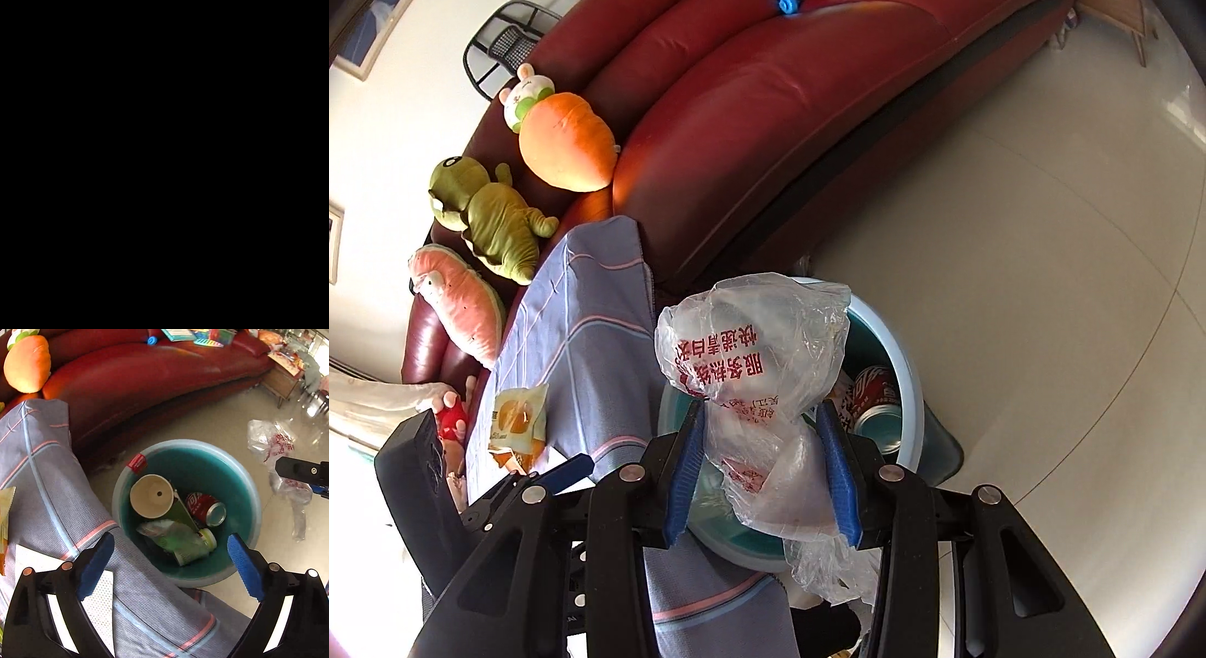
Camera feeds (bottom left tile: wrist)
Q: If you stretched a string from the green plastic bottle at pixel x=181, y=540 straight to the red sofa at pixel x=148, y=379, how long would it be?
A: Approximately 46.6 cm.
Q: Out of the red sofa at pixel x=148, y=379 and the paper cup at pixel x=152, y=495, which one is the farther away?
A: The red sofa is the farther one.
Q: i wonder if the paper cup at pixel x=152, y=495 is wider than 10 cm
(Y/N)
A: N
